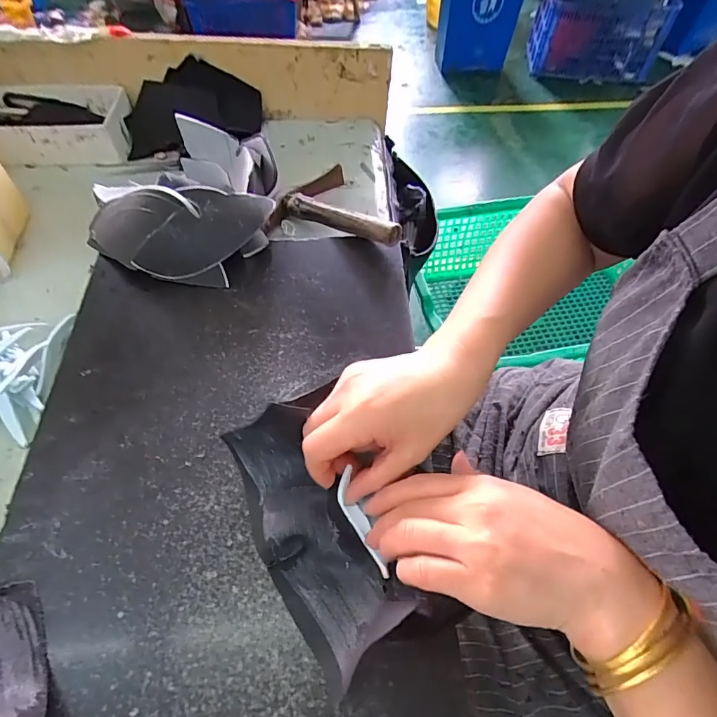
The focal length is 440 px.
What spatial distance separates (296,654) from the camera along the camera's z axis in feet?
0.784

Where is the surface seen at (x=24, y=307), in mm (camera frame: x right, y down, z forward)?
(-340, -48, 452)

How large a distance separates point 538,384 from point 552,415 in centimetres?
7.3

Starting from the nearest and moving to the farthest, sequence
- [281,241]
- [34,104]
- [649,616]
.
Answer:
[649,616]
[281,241]
[34,104]

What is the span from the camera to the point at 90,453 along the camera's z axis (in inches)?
12.46

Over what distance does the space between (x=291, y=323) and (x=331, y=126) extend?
0.384 m

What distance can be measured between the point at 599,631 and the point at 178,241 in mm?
419

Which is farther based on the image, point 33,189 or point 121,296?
point 33,189

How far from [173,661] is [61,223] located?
1.610 ft

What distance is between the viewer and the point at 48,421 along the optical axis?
13.07 inches

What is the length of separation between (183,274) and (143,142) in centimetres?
30.4

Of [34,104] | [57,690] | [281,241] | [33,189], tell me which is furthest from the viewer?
[34,104]

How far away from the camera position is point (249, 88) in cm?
61.9

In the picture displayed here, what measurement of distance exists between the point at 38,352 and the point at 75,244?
161mm

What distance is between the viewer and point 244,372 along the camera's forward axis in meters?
0.363

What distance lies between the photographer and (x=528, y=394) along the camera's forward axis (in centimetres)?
45.5

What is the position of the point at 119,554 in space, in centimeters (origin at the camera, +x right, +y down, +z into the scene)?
(-15.9, 13.2, 27.3)

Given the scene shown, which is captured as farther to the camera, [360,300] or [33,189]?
[33,189]

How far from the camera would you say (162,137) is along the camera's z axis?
59.7 cm

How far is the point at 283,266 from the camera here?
44.2cm

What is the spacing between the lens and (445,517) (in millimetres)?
225

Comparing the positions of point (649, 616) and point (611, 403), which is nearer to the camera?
point (649, 616)

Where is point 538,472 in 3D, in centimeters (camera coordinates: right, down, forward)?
(15.6, 10.1, 37.1)
